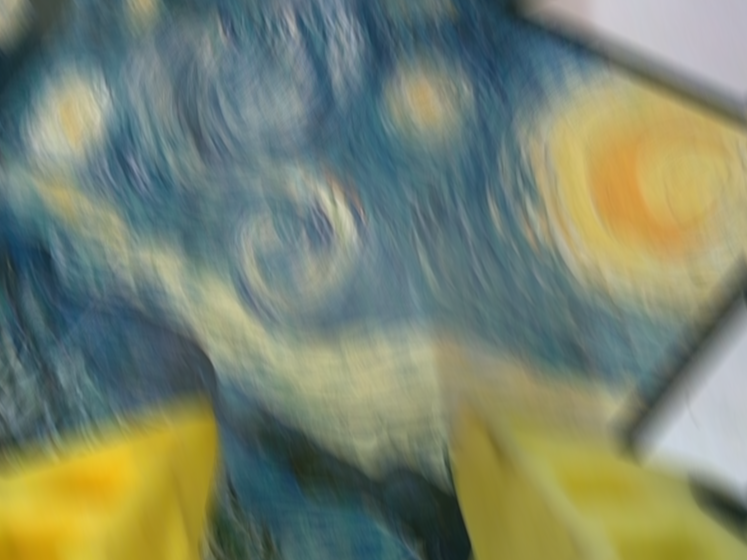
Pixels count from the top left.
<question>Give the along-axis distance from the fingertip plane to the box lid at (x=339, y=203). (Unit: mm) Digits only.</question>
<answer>124</answer>
